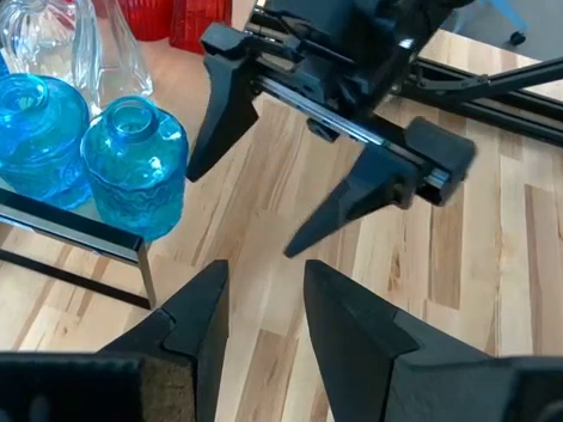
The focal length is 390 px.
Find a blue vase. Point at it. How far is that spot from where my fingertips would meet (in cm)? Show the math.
Where the fingertips would meet: at (272, 278), depth ≈ 11.0 cm
Blue vase: at (134, 147), depth ≈ 21.8 cm
Forward = object depth - fingertip depth = 21.8 - 11.0 = 10.8 cm
Right of the fingertips ≈ -6.8 cm
Down from the fingertips ≈ -5.4 cm
Distance = sqrt(forward^2 + right^2 + down^2) = sqrt(10.8^2 + (-6.8)^2 + (-5.4)^2) = 13.9 cm
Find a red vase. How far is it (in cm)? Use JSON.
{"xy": [195, 10], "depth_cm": 34.2}
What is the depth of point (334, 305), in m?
0.082
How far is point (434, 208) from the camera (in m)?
0.509
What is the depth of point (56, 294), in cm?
40.3
